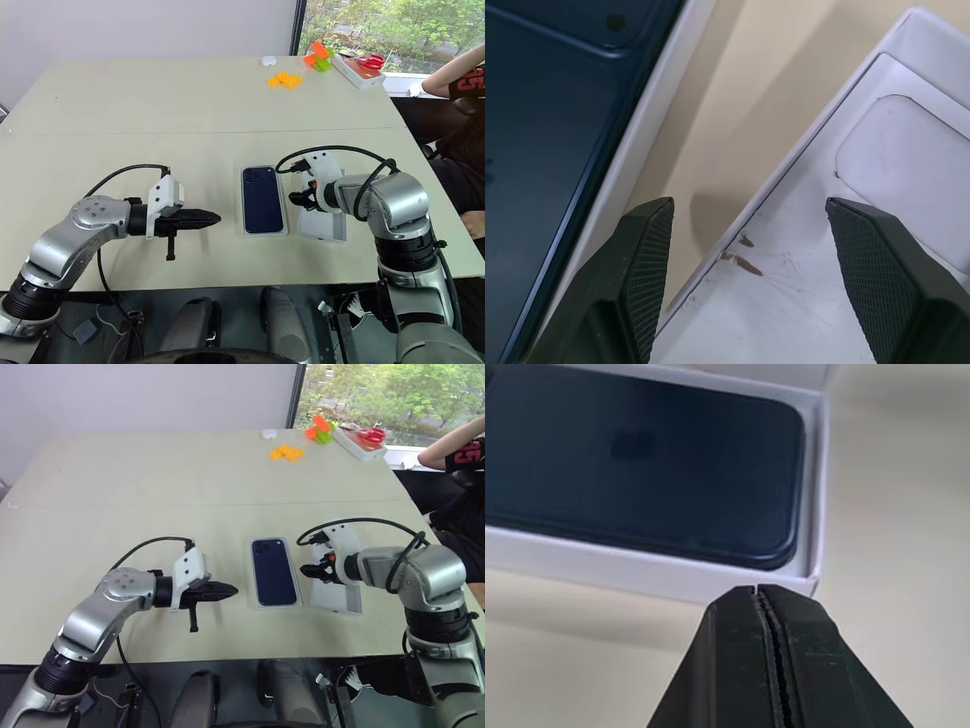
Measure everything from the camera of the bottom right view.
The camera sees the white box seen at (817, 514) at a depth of 18.8 cm.
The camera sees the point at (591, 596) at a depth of 17.6 cm.
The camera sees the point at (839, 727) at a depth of 6.3 cm.
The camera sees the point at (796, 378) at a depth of 24.5 cm.
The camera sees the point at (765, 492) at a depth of 18.2 cm.
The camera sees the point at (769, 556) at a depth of 16.8 cm.
